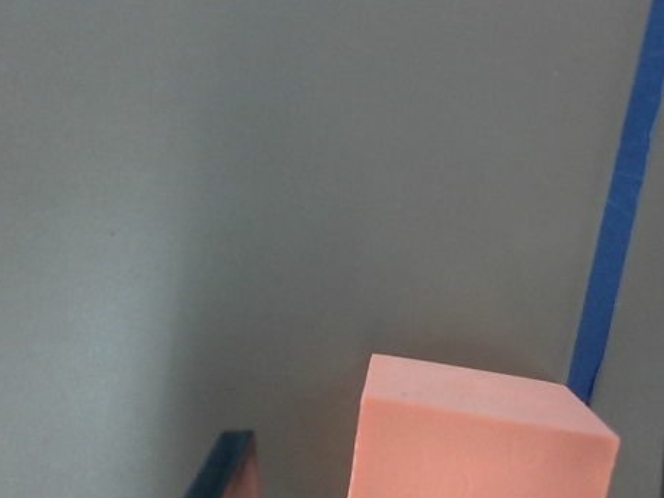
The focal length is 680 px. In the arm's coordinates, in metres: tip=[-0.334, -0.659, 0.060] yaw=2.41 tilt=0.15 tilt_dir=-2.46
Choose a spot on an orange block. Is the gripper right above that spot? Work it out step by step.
Orange block: pixel (482, 469)
Spot straight below the gripper: (458, 450)
Gap right in the image ~ 0.005 m
Gap up in the image ~ -0.003 m
Image right, in the arm's axes = (cos(yaw), sin(yaw)) = (cos(2.41), sin(2.41)) = (-0.744, 0.668)
Image up, in the arm's axes = (-sin(yaw), cos(yaw)) = (-0.668, -0.744)
Move = gap right * image right + gap up * image up = 0.005 * (-0.744, 0.668) + (-0.003) * (-0.668, -0.744) = (-0.002, 0.006) m
New position = tip + move = (-0.334, -0.659) + (-0.002, 0.006) = (-0.336, -0.653) m
Length of the move = sqrt((-0.002)**2 + 0.006**2) = 0.006 m
Lined up (within 0.02 m)? 0.006 < 0.02, so yes
